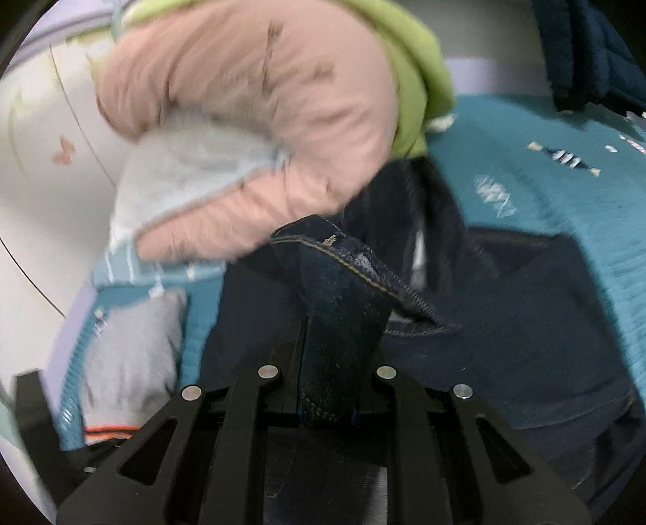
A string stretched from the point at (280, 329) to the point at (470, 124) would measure 58.4cm.
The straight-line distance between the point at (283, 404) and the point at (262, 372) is 1.4cm.
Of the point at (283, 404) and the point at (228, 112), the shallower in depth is the point at (283, 404).
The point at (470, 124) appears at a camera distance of 44.0cm.
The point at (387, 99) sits 20.5cm from the camera.
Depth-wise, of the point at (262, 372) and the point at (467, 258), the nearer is the point at (262, 372).
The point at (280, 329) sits 25.4cm from the camera.
